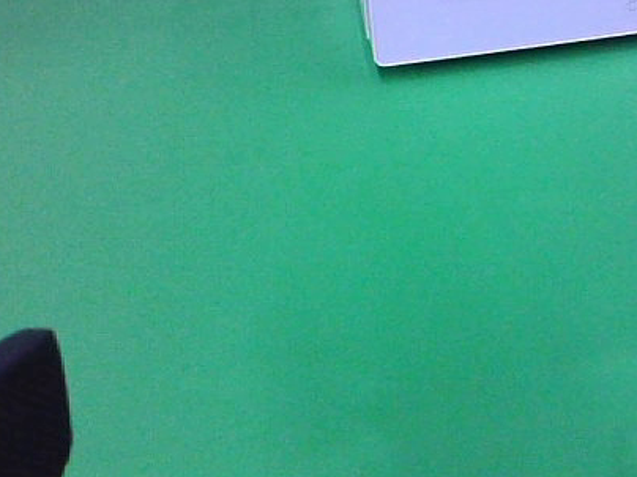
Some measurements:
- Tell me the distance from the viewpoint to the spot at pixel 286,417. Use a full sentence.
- The spot at pixel 286,417 appears at a camera distance of 39.7 cm.
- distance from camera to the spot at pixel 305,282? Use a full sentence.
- The spot at pixel 305,282 lies at roughly 44.7 cm from the camera.
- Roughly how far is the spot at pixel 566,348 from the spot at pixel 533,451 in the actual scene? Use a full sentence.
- The estimated distance from the spot at pixel 533,451 to the spot at pixel 566,348 is 5.8 cm.
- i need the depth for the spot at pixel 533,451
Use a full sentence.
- The distance from the camera to the spot at pixel 533,451 is 36.7 cm.
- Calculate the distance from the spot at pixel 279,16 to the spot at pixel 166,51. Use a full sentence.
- Measured in 3D, the distance from the spot at pixel 279,16 to the spot at pixel 166,51 is 9.2 cm.
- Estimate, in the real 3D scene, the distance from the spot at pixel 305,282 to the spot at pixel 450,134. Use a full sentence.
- The direct distance between the spot at pixel 305,282 and the spot at pixel 450,134 works out to 14.5 cm.
